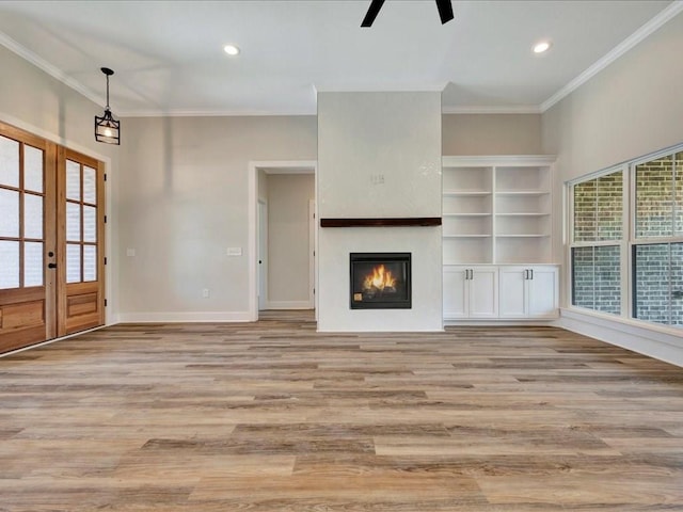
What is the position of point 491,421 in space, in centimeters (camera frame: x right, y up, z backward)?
(87, -96, -201)

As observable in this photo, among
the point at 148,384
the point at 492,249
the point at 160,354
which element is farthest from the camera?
the point at 492,249

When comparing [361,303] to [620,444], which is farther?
[361,303]

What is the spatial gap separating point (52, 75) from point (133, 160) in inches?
53.0

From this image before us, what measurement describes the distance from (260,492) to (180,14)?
11.8ft

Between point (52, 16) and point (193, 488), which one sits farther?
point (52, 16)

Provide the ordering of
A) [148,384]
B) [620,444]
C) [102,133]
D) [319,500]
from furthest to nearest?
[102,133]
[148,384]
[620,444]
[319,500]

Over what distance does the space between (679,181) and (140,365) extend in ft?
16.6

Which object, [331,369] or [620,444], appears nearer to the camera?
[620,444]

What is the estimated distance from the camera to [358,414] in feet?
6.91

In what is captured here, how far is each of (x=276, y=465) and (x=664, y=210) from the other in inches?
156

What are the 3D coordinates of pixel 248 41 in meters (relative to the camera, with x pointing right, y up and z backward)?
(-0.91, 2.10, -3.40)

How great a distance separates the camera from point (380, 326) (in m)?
4.38

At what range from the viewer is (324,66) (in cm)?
389

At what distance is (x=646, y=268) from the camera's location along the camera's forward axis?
346cm

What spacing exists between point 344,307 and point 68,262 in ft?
11.2

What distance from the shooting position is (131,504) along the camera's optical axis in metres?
1.36

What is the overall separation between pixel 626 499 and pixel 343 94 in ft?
14.3

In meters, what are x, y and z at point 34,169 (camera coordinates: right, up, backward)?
(-3.33, 0.94, -3.77)

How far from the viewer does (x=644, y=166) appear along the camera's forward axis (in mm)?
3465

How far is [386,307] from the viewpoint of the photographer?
14.4 ft

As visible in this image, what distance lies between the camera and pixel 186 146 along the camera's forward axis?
511cm

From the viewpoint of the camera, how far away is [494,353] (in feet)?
11.2
